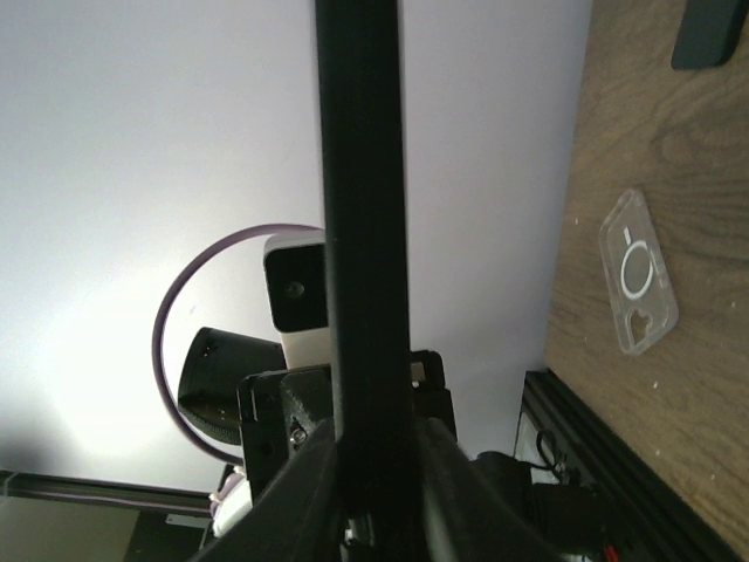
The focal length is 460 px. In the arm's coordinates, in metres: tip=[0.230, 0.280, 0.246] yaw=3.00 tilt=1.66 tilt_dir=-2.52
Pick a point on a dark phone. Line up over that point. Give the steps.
Dark phone: at (707, 32)
Where the gripper would land: right of the image
Error right in the image: about 0.334 m (measured parallel to the ground, though from here the point appears left of the landing spot)
Error up in the image: about 0.157 m
Image right, in the arm's axes = (cos(yaw), sin(yaw)) = (cos(3.00), sin(3.00)) = (-0.990, 0.141)
Image up, in the arm's axes = (-sin(yaw), cos(yaw)) = (-0.141, -0.990)
Move = error right * image right + error up * image up = 0.334 * (-0.990, 0.141) + 0.157 * (-0.141, -0.990) = (-0.353, -0.108) m
Target = tip + move = (0.230, 0.280) + (-0.353, -0.108) = (-0.123, 0.172) m
Length of the move = sqrt((-0.353)^2 + (-0.108)^2) = 0.369 m
Lined up before moving (within 0.02 m)? 0.369 >= 0.02, so no
